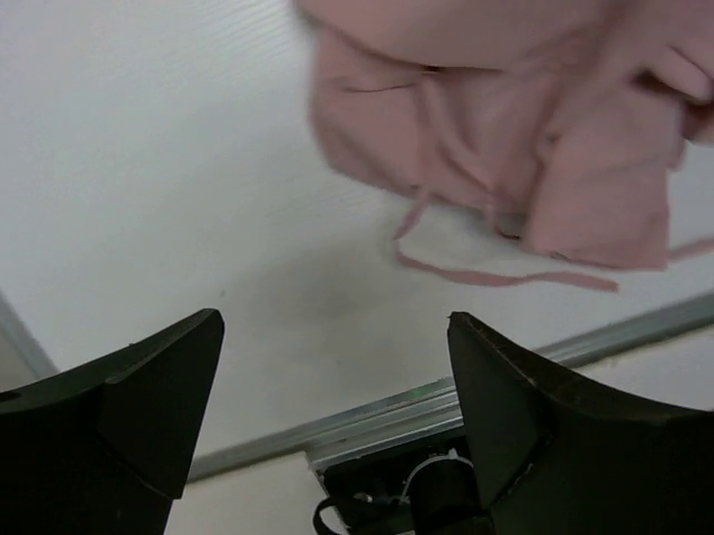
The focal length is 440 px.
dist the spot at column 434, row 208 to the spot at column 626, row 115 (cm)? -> Roughly 12.3 centimetres
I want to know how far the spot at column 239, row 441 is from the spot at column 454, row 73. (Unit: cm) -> Roughly 32.9 centimetres
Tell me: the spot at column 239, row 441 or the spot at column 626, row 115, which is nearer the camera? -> The spot at column 626, row 115
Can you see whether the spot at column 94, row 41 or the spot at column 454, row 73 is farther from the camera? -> The spot at column 94, row 41
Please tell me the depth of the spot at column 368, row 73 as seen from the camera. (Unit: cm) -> Roughly 23.9 centimetres
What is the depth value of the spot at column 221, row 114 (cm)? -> Roughly 28.1 centimetres
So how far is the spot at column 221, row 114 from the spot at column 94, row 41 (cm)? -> Roughly 8.5 centimetres
